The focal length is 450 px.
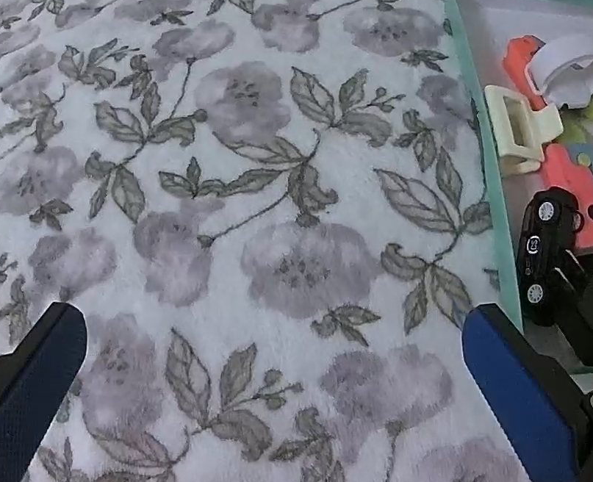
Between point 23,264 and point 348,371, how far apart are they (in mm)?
222

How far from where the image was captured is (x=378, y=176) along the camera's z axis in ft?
0.900

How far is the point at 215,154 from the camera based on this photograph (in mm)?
289

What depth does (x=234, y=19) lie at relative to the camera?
33.4 centimetres

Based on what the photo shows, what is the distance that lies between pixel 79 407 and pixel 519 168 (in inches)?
11.86

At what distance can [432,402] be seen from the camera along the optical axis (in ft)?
0.738

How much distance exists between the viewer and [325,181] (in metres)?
0.276

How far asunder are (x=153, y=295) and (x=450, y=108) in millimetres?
229

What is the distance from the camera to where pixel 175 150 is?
0.959 feet

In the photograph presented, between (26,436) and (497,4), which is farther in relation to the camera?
(497,4)

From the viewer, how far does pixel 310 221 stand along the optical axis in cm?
26.7

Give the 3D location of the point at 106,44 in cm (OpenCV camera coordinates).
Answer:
(-16.4, -16.6, 33.7)

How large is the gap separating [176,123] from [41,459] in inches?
9.62

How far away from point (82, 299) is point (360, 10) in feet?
0.979

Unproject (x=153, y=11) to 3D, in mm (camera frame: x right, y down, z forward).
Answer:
(-124, -196, 340)

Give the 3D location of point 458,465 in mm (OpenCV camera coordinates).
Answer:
(86, 122, 210)

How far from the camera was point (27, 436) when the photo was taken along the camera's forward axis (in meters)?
0.076

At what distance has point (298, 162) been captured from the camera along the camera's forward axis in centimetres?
28.2

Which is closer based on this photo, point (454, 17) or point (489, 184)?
point (489, 184)

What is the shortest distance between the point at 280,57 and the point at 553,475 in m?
0.312

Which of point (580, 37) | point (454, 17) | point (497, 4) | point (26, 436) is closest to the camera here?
point (26, 436)

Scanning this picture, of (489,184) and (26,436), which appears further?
(489,184)

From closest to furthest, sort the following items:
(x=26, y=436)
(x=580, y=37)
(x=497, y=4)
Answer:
1. (x=26, y=436)
2. (x=580, y=37)
3. (x=497, y=4)
